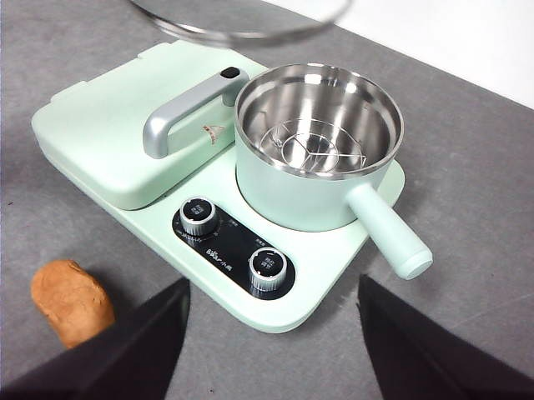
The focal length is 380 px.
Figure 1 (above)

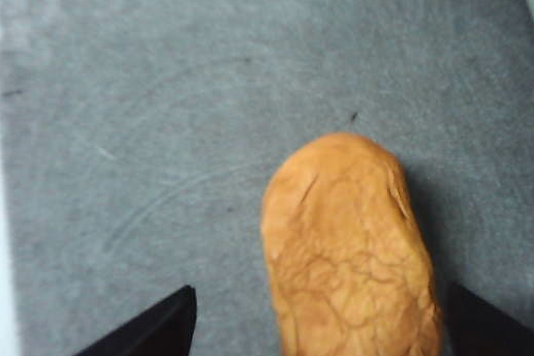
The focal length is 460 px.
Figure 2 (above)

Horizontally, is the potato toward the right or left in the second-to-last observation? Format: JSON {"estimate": "left"}
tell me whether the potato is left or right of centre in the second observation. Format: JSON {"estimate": "right"}
